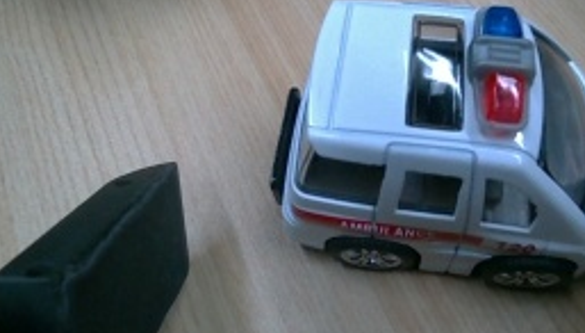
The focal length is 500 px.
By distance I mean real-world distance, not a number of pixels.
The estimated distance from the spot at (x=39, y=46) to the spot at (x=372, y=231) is 10.2 centimeters.
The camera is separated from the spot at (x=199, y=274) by 10.3 centimeters.
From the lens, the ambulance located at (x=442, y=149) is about 6.7 centimeters away.
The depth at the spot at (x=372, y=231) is 8.3 centimeters.
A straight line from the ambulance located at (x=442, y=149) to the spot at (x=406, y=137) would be 0.5 centimeters long.
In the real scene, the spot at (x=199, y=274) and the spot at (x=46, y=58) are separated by 7.2 centimeters, point to point.
